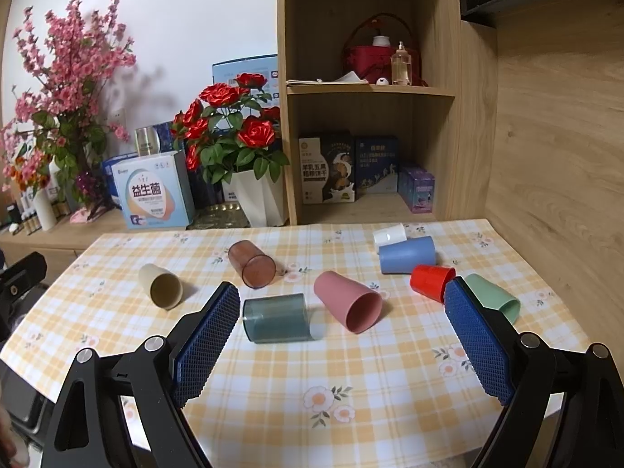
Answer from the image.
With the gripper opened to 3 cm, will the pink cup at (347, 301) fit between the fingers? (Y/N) N.
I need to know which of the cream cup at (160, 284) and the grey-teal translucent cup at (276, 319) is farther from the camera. The cream cup.
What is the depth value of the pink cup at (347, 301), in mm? 384 mm.
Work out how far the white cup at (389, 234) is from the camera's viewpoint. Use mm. 586 mm.
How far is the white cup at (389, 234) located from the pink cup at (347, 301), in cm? 23.7 cm.
